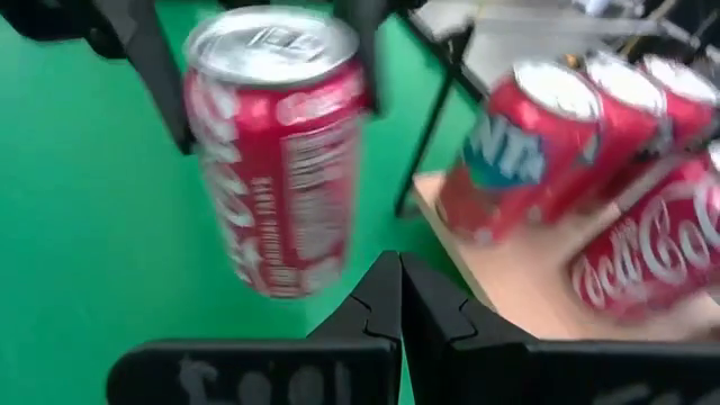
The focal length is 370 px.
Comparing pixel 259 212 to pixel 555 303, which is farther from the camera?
pixel 555 303

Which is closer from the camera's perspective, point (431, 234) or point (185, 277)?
point (185, 277)

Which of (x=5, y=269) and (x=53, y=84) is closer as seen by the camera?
(x=5, y=269)

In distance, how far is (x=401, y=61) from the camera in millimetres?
557

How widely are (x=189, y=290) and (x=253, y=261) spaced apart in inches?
4.97

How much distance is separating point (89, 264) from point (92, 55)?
0.954 ft

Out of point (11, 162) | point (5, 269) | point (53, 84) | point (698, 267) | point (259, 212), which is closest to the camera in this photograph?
point (259, 212)

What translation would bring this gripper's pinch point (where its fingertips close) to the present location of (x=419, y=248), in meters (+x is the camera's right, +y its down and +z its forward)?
(0.038, 0.021, 0.220)

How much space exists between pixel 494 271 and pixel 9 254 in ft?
1.120

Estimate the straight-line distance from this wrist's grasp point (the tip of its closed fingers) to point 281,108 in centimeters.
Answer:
6.2

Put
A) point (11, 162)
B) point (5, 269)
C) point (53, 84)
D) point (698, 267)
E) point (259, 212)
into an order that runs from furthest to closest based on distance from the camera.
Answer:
point (53, 84), point (11, 162), point (5, 269), point (698, 267), point (259, 212)

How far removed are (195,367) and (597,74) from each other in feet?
0.912

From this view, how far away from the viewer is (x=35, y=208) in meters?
0.279

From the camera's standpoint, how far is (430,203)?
0.999 feet

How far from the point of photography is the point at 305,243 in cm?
15.9

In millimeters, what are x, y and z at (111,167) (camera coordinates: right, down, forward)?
(-222, -32, 320)

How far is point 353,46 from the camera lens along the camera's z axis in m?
0.132

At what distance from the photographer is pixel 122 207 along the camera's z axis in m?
0.295

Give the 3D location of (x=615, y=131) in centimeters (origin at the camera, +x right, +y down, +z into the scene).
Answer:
(15.7, -4.5, 22.7)

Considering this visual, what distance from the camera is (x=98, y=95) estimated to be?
37.7 cm

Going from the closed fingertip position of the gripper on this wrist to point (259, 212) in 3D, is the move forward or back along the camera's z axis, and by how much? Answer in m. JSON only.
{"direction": "forward", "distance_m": 0.033}

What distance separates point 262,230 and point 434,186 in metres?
0.199

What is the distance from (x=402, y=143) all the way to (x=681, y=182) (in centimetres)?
26.8

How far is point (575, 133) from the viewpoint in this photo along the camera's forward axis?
0.202 m

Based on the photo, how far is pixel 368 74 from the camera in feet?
0.439

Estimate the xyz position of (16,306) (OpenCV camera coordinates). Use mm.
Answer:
(-221, 65, 231)

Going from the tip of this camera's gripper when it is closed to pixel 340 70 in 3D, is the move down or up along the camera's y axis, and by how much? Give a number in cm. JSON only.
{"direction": "up", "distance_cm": 6.4}
